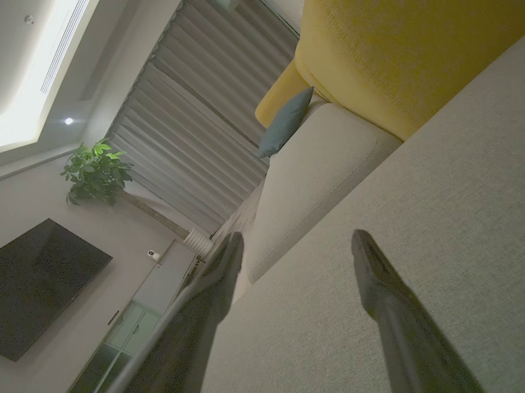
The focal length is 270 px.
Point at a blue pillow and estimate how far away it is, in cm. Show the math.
Position in the image: (285, 124)
Edges: (262, 157), (309, 88)
Span in the image = sqrt((309 - 262)**2 + (157 - 88)**2) = 83 px
Actual span ~ 54.2 cm
Depth = focal length * actual span / span in the image = 270 * 54.2 / 83 = 176.3 cm
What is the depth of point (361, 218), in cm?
36.8
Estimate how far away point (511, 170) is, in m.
0.228
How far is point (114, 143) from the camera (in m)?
3.832
